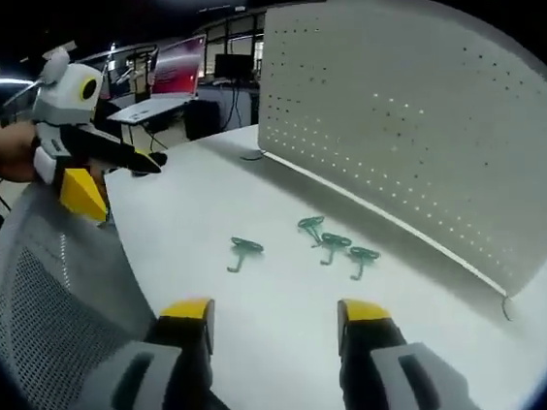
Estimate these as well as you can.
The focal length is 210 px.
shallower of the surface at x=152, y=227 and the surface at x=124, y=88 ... The surface at x=152, y=227
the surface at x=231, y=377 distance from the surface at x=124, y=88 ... 199.0 inches
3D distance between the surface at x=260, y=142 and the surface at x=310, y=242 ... 12.5 inches
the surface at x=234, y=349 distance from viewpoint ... 6.5 inches
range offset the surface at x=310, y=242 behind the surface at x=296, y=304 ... 3.1 inches
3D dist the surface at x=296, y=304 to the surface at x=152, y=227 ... 9.6 inches
